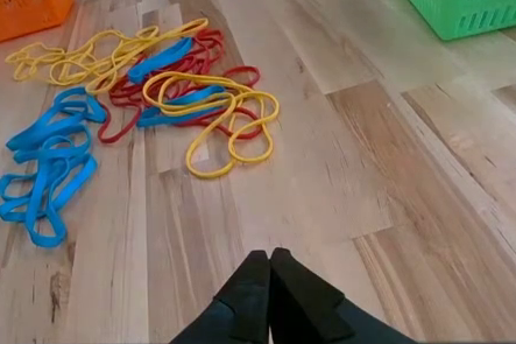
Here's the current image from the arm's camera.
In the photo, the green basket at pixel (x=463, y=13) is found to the right of the gripper.
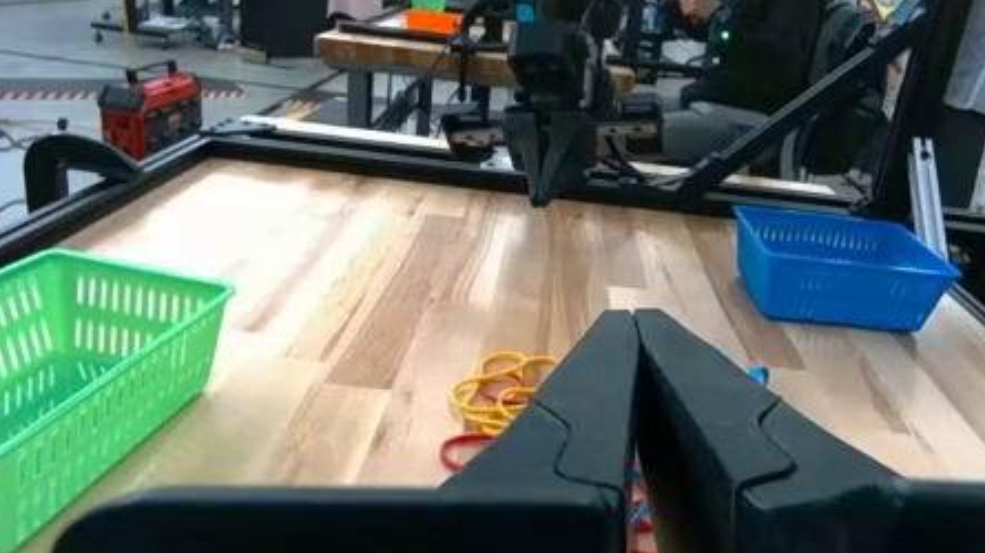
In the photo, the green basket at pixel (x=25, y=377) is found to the left of the gripper.
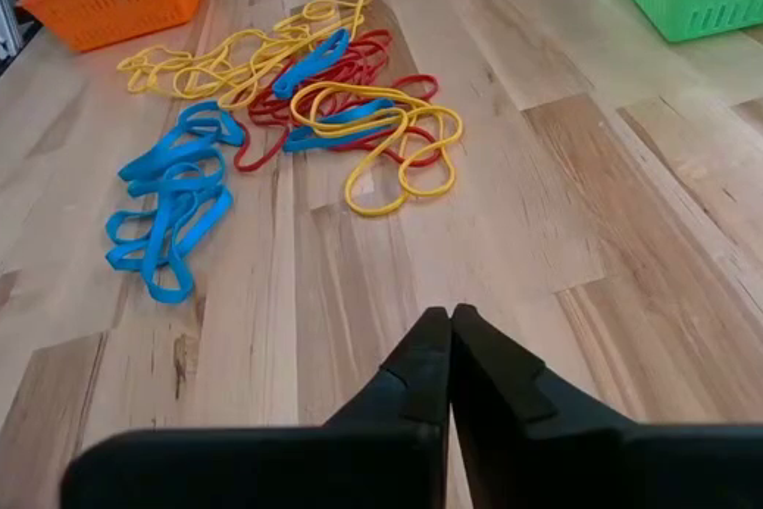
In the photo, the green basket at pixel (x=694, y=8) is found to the right of the gripper.
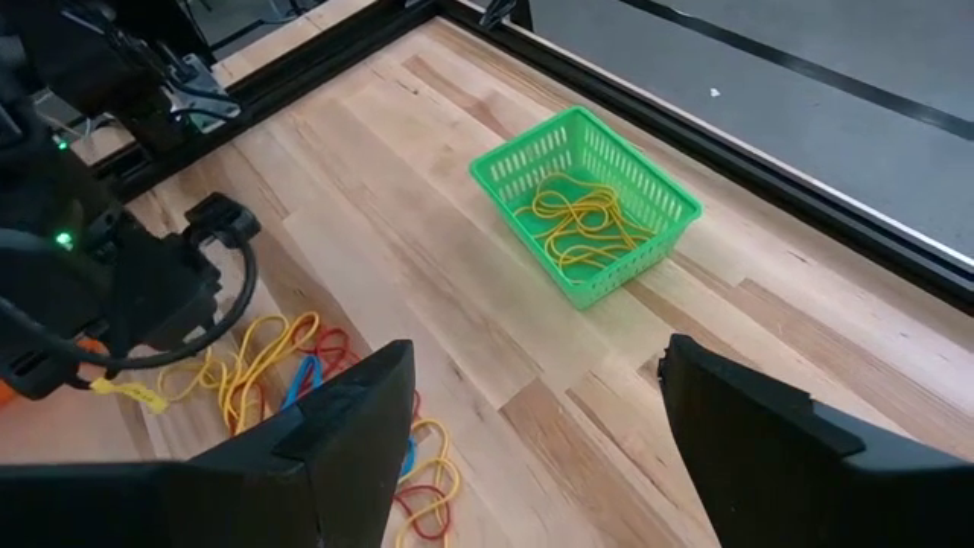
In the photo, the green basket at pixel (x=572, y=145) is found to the right of the gripper.
